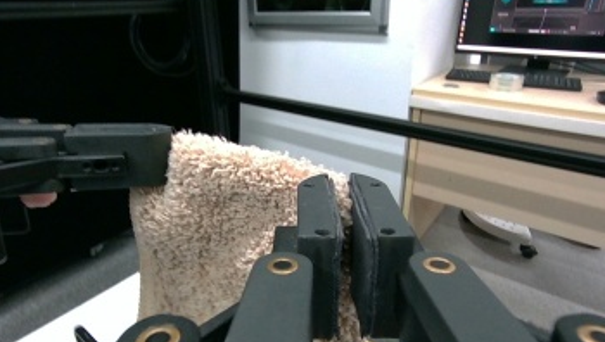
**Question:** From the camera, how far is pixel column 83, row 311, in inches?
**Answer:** 21.7 in

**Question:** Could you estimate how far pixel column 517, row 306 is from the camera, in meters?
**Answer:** 1.336 m

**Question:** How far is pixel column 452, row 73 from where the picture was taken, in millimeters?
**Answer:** 1429 mm

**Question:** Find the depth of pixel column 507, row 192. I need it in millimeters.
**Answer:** 1253 mm

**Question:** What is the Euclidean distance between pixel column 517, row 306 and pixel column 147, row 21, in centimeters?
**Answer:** 170.2 cm

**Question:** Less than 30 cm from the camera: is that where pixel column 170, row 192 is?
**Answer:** yes

